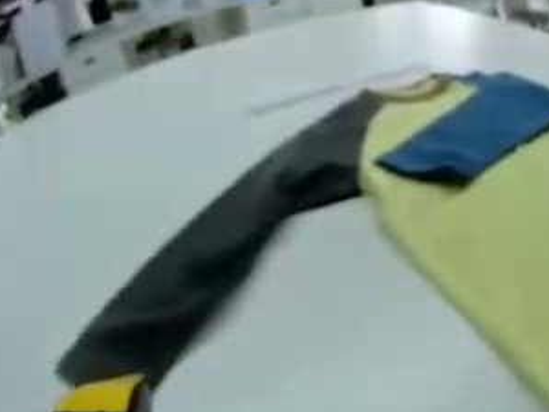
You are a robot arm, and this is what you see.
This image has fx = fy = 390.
From where the picture was taken, point (443, 171) is about 31.5 cm away.
The white tabletop @ (304, 394) has a depth from the camera of 19.6 cm.
The long dark grey sleeve @ (213, 255) lies at roughly 29.9 cm from the camera.
Point (242, 290) has a depth from the camera of 27.0 cm.
